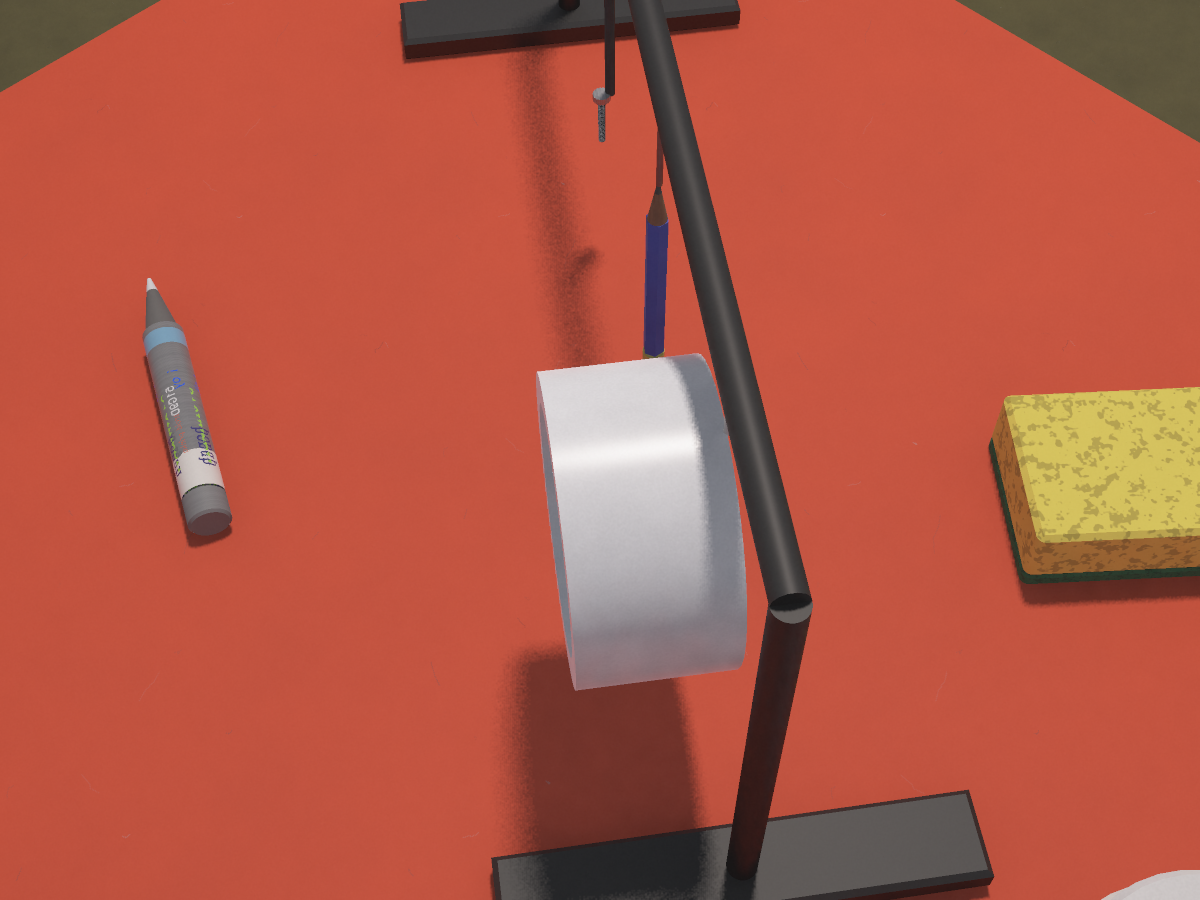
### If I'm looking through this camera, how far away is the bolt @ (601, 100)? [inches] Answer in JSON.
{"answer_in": 24.0}

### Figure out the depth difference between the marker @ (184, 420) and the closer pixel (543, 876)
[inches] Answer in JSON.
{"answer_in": 3.9}

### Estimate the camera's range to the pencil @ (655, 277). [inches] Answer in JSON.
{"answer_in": 20.9}

